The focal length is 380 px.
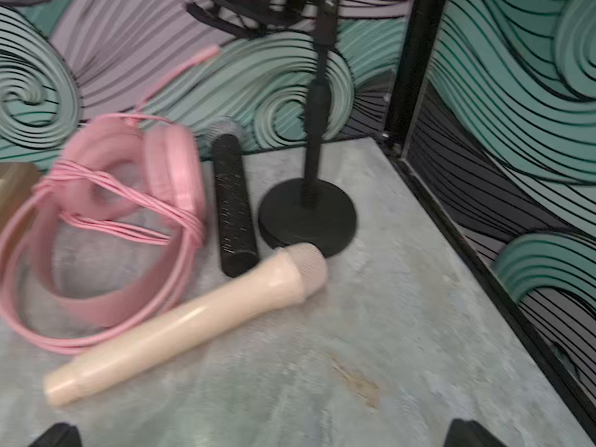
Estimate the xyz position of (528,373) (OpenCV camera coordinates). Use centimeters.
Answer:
(18.7, 11.5, 33.4)

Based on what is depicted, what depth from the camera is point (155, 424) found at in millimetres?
265

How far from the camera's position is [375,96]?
53.8 centimetres

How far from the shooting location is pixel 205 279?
354 millimetres

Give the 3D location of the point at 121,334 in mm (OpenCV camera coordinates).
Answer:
(-139, 81, 282)

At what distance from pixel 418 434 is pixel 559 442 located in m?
0.105

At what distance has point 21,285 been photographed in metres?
0.325

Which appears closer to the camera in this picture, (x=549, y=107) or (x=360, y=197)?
(x=549, y=107)

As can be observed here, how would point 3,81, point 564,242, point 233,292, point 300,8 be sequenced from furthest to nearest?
point 3,81
point 564,242
point 233,292
point 300,8

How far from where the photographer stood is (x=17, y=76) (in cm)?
39.9

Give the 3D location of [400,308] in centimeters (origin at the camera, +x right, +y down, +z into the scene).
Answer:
(9.1, 7.2, 35.7)

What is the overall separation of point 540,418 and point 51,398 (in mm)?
367

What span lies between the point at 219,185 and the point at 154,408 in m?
0.218

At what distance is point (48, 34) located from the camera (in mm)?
388

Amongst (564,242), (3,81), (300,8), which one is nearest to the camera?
(300,8)

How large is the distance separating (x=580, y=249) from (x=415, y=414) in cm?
18.3

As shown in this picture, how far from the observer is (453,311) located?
36.4 centimetres

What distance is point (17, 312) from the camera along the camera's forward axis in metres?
0.306

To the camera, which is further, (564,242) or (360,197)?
(360,197)

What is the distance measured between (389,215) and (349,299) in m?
0.126

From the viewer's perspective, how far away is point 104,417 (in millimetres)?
263

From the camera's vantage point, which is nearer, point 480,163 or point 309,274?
point 309,274

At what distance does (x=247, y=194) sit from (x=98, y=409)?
0.232m
